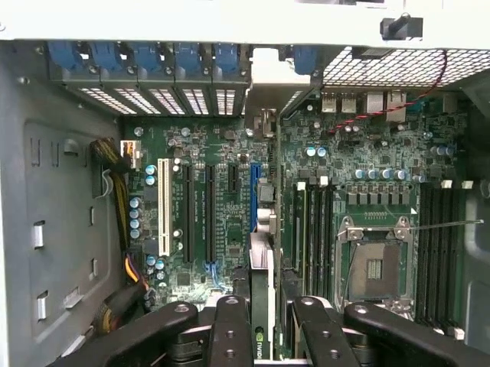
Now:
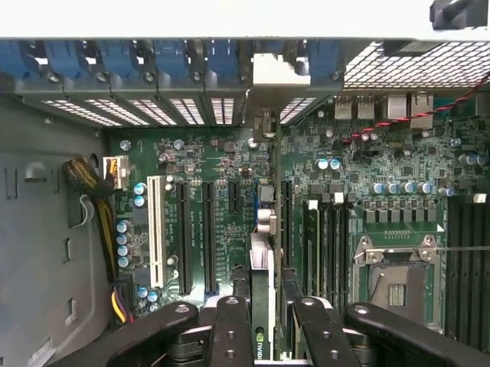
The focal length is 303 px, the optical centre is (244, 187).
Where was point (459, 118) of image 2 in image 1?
[431, 114]
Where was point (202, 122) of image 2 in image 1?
[207, 112]
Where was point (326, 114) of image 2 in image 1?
[315, 108]
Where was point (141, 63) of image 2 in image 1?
[162, 59]
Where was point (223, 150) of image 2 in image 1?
[224, 137]
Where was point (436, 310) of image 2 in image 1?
[409, 283]
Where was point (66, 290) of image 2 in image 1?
[90, 250]
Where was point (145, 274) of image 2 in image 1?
[153, 245]
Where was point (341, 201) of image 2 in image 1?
[326, 183]
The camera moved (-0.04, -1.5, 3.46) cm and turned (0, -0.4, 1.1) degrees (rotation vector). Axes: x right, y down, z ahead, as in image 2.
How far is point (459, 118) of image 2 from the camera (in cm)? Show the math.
Same point in image 1: (431, 114)
Lens distortion: small
With the camera's turn undone = (431, 114) rotated by (0, 0.4, -1.1) degrees = (432, 110)
Disparity in x = 432 - 459 = -27 px
Pixels from centre = 432 - 244 = 188 px
Depth = (focal length × move right - pixels from centre × move ahead) / disparity = (303 × (-0.04) - 188 × 3.46) / (-27) = (-12.12 - 650.48) / (-27) = -662.6 / (-27) = 24.5 cm
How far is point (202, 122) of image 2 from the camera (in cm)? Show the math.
Same point in image 1: (207, 112)
Lens distortion: small
With the camera's turn undone = (207, 112) rotated by (0, 0.4, -1.1) degrees = (208, 113)
Disparity in y = 113 - 122 = -9 px, too small to triangulate
Depth by eye ≈ 22.1 cm
